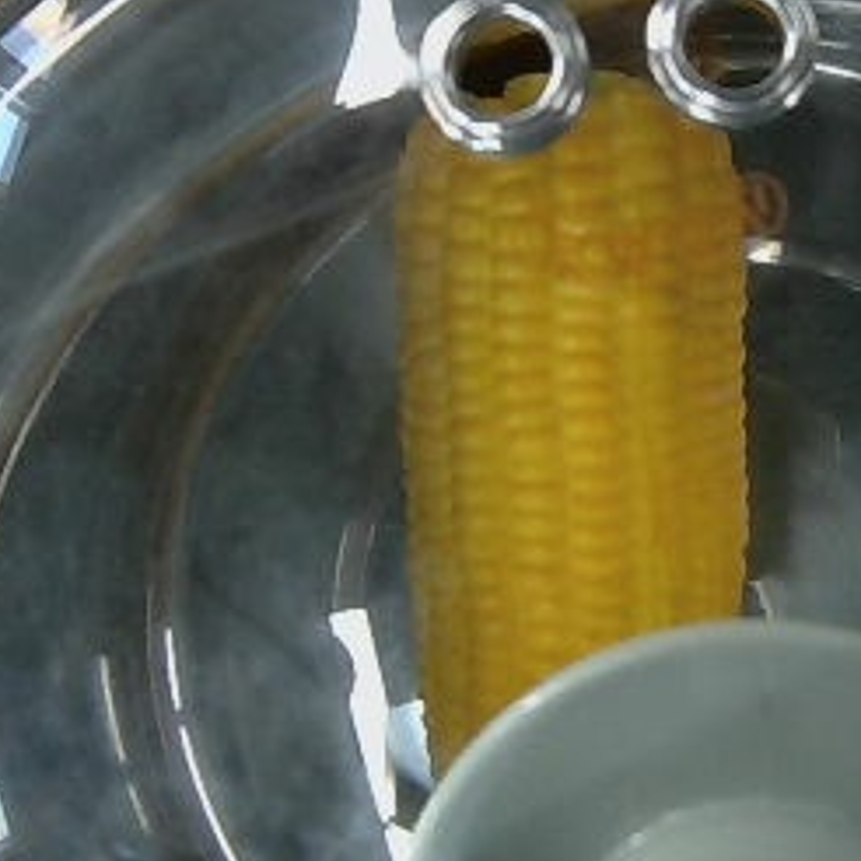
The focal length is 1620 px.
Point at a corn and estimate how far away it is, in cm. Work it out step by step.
Position in the image: (568, 271)
Opposite edges: (403, 420), (742, 409)
Apparent size = √((742 - 403)² + (420 - 409)²) = 339 px
True size ≈ 4.8 cm
Distance = focal length · true size / apparent size = 1620 · 4.8 / 339 = 22.9 cm
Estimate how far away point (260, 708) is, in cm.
26.1
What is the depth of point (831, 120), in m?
0.25
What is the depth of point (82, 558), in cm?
23.3
